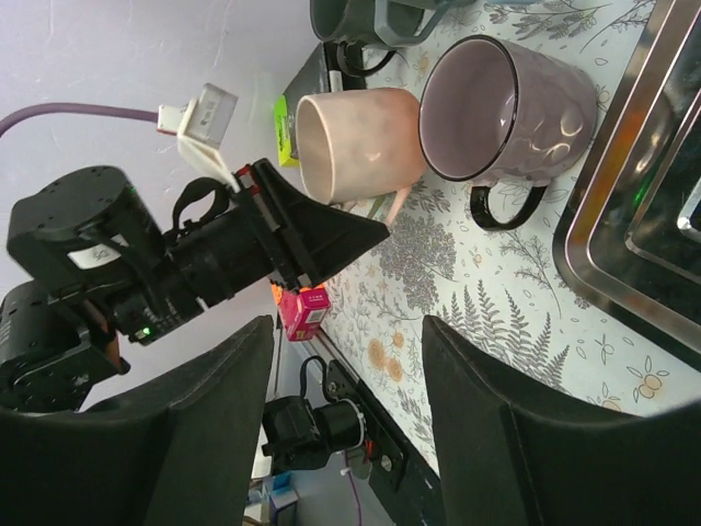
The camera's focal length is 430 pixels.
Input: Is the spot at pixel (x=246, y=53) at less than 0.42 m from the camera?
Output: Nope.
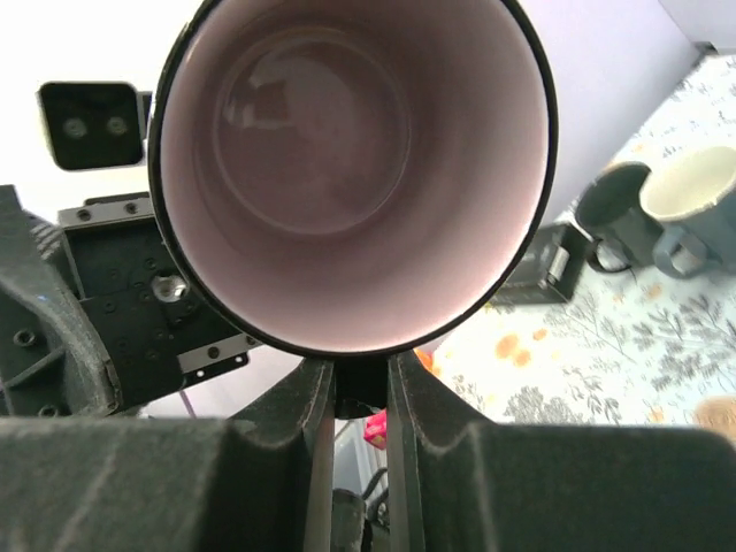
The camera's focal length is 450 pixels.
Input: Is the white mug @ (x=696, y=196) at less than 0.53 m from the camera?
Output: Yep.
